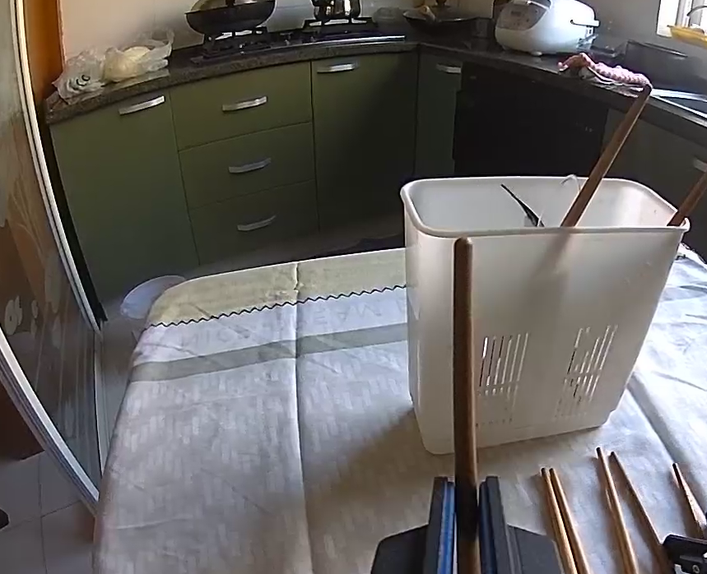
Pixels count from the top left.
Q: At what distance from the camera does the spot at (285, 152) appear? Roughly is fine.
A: approx. 1.7 m
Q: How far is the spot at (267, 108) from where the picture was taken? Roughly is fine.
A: approx. 1.6 m
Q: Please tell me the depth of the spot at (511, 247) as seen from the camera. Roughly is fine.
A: approx. 0.2 m
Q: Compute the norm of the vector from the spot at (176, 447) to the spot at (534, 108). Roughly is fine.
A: approx. 1.2 m
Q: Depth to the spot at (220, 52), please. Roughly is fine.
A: approx. 1.7 m
